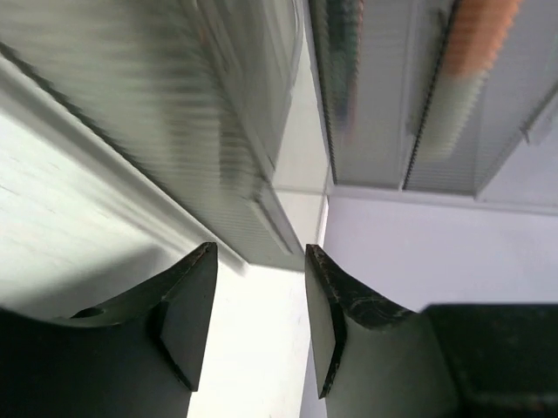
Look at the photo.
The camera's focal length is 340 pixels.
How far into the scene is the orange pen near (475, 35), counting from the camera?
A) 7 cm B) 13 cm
B
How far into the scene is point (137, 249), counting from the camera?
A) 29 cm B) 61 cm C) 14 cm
C
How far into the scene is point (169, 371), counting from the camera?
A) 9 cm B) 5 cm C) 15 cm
A
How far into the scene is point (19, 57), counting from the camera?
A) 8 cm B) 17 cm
A
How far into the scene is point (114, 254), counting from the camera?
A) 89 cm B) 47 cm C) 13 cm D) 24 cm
C
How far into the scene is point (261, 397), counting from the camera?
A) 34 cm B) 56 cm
A
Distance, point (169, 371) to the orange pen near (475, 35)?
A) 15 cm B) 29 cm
A
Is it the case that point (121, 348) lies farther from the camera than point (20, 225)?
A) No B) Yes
A
